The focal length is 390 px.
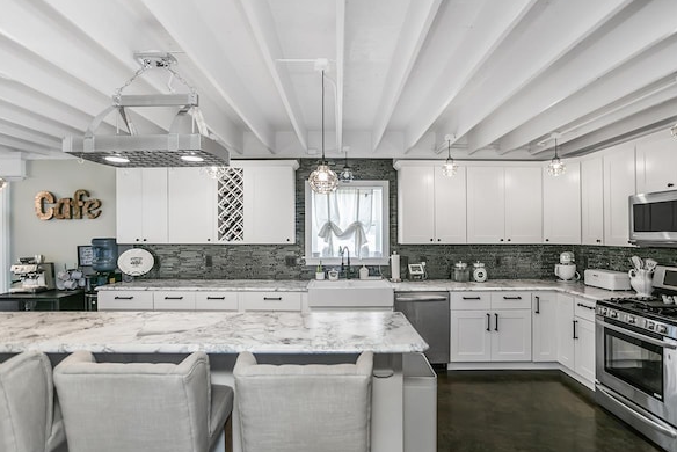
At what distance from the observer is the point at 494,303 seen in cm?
412

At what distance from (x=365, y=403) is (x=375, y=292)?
250cm

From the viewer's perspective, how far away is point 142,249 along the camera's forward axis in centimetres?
474

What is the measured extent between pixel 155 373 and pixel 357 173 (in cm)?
370

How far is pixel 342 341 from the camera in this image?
1.89 metres

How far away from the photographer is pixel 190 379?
1.50 m

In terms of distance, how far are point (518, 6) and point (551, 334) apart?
11.4 feet

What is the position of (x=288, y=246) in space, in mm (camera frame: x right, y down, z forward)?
(-622, 253, 4817)

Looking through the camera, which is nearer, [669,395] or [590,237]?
[669,395]

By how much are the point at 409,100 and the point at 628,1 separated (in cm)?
194

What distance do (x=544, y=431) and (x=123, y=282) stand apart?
4577 millimetres

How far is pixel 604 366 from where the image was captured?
3.19m

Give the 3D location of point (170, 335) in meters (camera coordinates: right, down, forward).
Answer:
(-0.85, 0.56, 1.99)

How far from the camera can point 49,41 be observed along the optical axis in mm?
2072

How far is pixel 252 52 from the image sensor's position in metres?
2.53

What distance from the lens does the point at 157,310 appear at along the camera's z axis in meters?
4.19

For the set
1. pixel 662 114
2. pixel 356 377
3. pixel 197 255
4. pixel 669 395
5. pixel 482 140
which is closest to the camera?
pixel 356 377

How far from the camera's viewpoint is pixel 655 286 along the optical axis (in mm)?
3416

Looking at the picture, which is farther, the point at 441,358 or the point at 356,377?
the point at 441,358

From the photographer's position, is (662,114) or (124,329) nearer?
(124,329)

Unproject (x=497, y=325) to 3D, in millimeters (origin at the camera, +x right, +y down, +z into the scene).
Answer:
(1708, 1063, 4112)

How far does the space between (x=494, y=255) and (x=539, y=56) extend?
10.1 ft

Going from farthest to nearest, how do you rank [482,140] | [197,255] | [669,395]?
[197,255] > [482,140] > [669,395]
